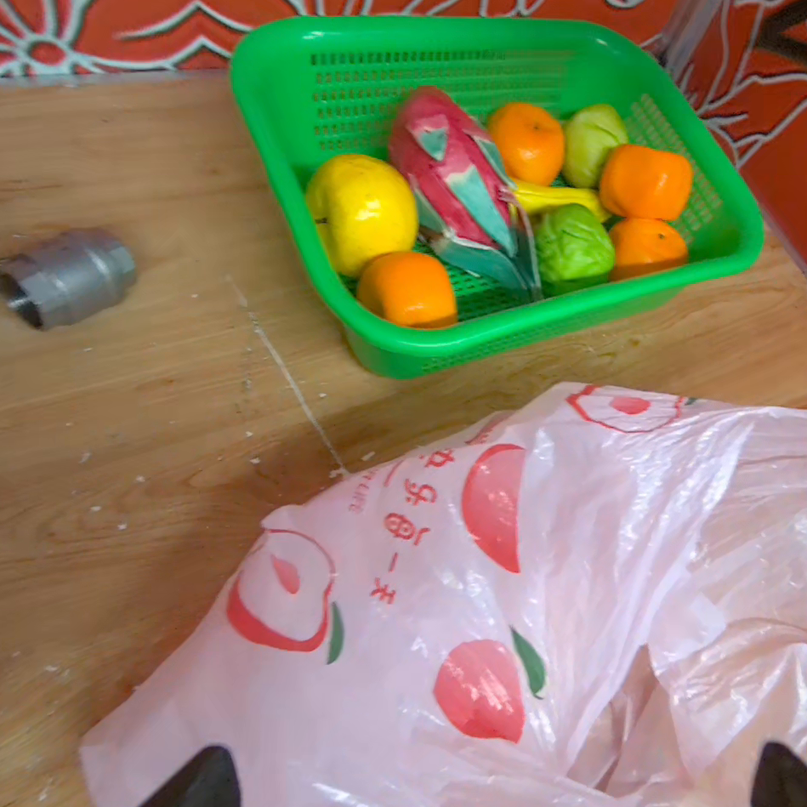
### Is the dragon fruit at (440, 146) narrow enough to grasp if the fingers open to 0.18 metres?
Yes

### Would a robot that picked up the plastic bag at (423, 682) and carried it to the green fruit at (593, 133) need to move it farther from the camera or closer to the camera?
Farther

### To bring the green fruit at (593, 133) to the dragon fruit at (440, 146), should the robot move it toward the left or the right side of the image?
Left

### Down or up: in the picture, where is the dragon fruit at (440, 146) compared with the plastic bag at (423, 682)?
Up

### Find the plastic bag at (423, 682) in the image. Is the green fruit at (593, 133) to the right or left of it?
Right

